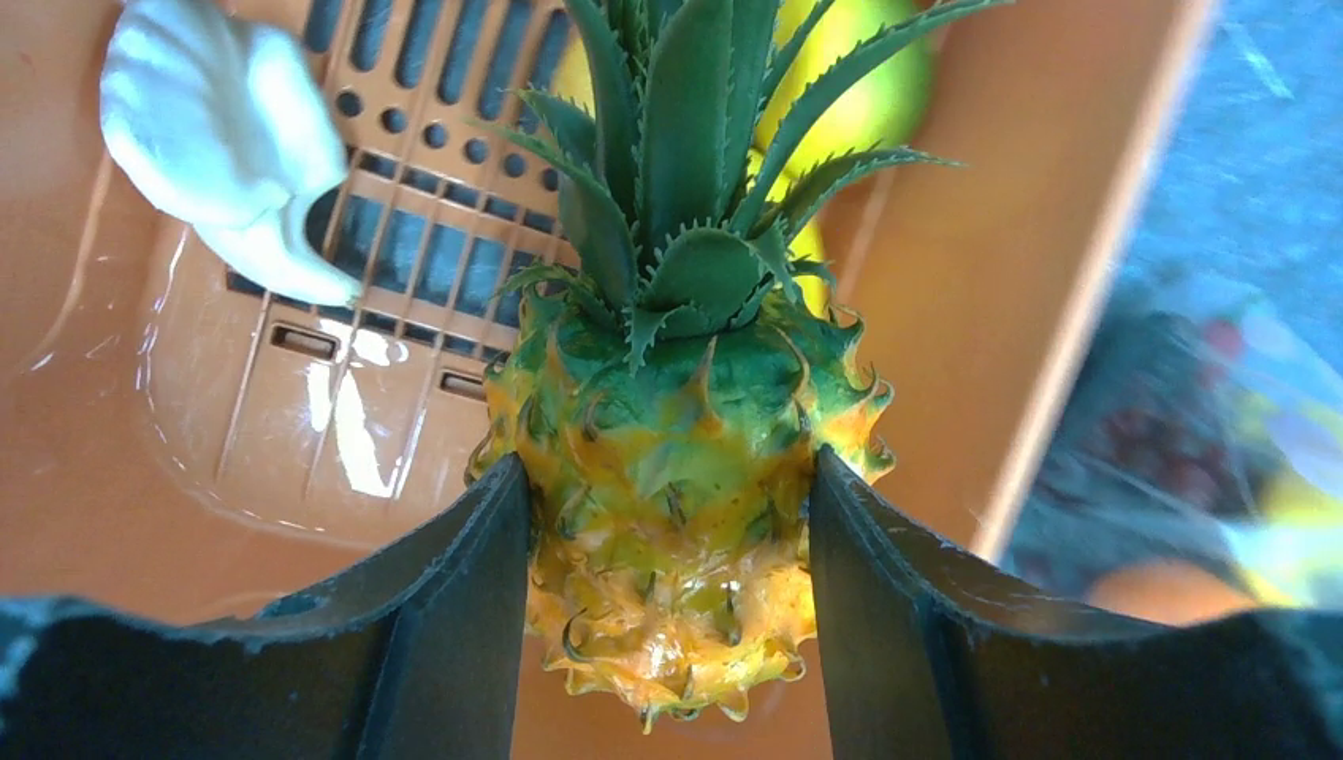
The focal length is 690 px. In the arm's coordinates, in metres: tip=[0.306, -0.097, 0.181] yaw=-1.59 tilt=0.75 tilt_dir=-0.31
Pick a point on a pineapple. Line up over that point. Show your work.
Pineapple: pixel (673, 388)
Where the gripper would land: (673, 467)
Offset right in the picture ≈ -0.004 m
Offset up in the picture ≈ 0.021 m
Picture right, in the arm's axes = (cos(yaw), sin(yaw)) = (cos(-1.59), sin(-1.59)) = (-0.019, -1.000)
Picture up, in the arm's axes = (-sin(yaw), cos(yaw)) = (1.000, -0.019)
Move = offset right · picture right + offset up · picture up = -0.004 · (-0.019, -1.000) + 0.021 · (1.000, -0.019) = (0.021, 0.004) m
New position = tip + move = (0.306, -0.097) + (0.021, 0.004) = (0.327, -0.093) m
Distance to move = √(0.021² + 0.004²) = 0.021 m
Lined up to begin with (within 0.02 m)? 0.021 ≥ 0.02, so no
